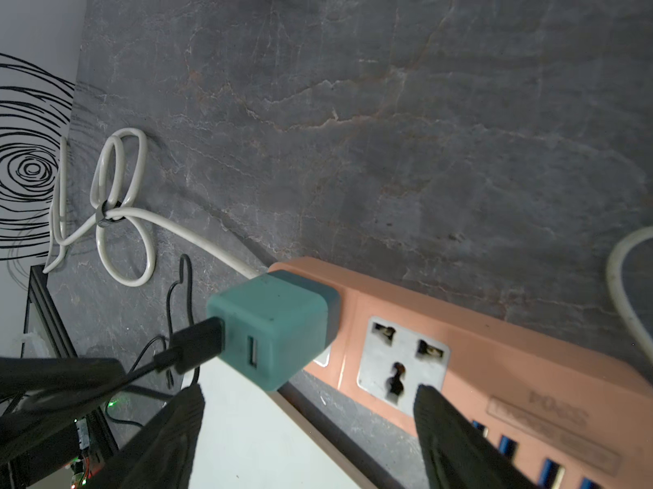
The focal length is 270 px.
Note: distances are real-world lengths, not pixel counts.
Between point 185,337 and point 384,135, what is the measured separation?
12.9 cm

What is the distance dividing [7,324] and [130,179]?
52.2 centimetres

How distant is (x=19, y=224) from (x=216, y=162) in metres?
0.50

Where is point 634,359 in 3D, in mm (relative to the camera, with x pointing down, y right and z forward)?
(39, 112, 107)

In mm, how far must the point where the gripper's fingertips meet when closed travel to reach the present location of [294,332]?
22

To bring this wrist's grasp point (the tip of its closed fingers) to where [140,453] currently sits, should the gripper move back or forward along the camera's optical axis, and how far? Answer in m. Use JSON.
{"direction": "back", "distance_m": 0.034}

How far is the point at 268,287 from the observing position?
0.408ft

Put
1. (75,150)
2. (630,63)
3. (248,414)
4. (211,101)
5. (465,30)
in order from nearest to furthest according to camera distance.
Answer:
(630,63)
(465,30)
(248,414)
(211,101)
(75,150)

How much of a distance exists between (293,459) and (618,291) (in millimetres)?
182

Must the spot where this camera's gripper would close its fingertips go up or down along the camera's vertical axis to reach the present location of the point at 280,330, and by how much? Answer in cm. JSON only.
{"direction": "up", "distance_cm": 2.2}

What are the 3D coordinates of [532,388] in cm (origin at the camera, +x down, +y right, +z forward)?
(4.5, 7.0, 9.7)

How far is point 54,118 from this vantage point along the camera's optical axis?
41.2 centimetres

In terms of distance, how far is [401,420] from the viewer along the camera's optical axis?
120 millimetres

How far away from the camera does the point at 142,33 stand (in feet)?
0.87

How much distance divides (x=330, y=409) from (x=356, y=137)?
155 millimetres

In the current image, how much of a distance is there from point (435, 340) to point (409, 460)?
3.16 inches

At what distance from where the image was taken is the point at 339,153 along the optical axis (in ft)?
0.53

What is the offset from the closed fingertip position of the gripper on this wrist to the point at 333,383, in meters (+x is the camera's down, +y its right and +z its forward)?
(0.014, 0.008, 0.040)

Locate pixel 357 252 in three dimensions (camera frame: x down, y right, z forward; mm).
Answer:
(4, 17, 159)

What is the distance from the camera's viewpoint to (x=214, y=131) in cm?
21.6

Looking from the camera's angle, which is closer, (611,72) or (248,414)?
(611,72)

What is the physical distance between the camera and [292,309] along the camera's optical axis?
0.357ft

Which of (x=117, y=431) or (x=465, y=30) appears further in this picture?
(x=117, y=431)

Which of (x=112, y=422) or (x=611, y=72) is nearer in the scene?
(x=611, y=72)

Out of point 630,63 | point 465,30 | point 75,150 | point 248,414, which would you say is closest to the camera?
point 630,63

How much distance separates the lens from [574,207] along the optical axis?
113 millimetres

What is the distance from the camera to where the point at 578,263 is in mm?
113
